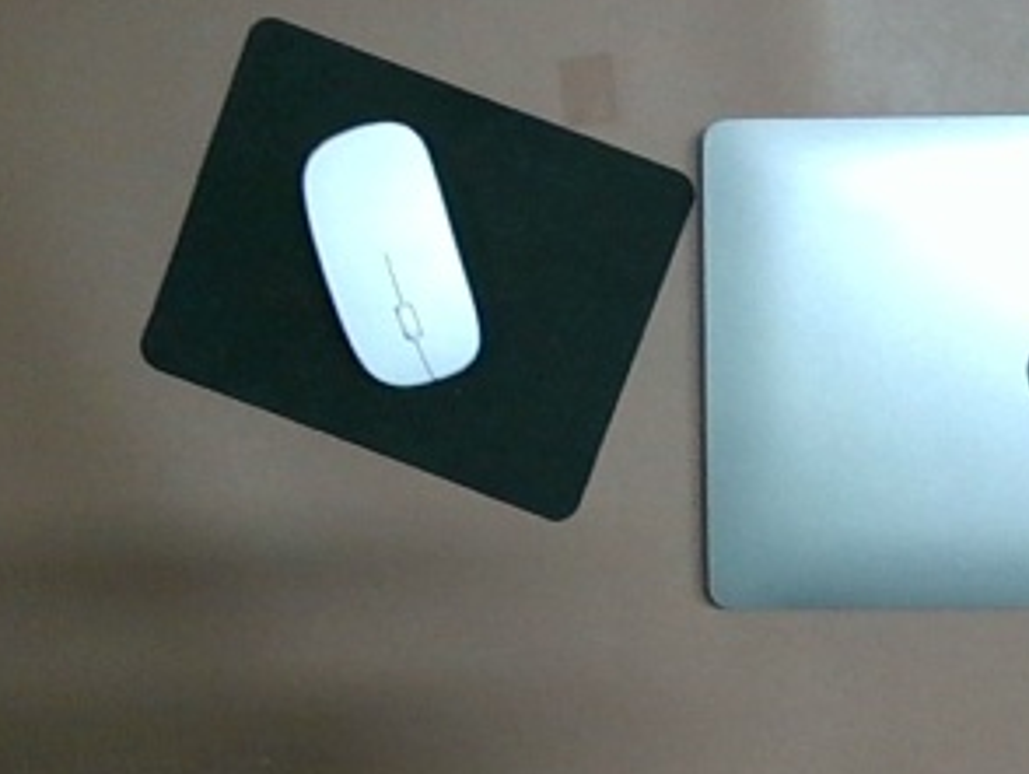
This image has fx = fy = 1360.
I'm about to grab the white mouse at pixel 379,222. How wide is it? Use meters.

0.057

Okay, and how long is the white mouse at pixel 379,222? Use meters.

0.112

